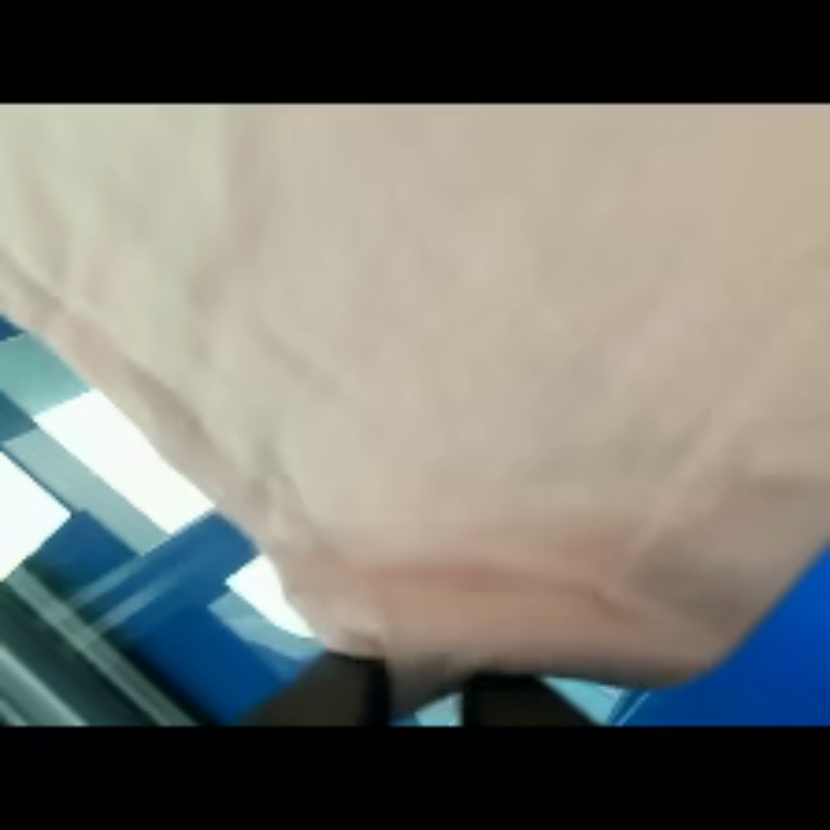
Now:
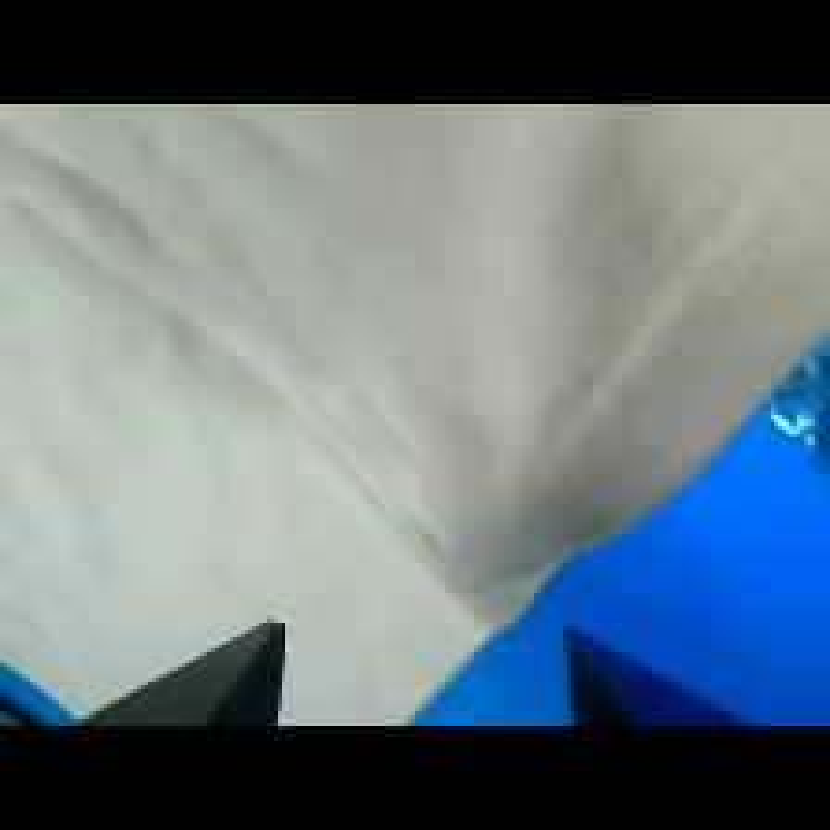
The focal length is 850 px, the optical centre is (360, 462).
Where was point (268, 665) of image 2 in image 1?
on the gripper
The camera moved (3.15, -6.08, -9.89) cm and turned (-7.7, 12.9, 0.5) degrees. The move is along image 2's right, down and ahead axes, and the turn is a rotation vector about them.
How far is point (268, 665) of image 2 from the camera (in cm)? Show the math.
In image 1: it moves with the camera, so can't triangulate
Estimated depth ≈ 15.0 cm
